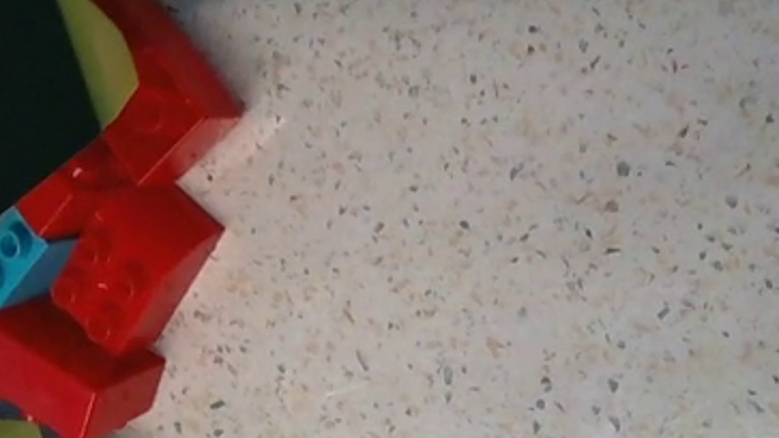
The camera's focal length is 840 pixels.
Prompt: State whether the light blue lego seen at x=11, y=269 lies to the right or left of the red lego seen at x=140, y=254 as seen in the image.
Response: Left.

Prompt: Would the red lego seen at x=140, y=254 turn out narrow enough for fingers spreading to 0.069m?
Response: Yep.

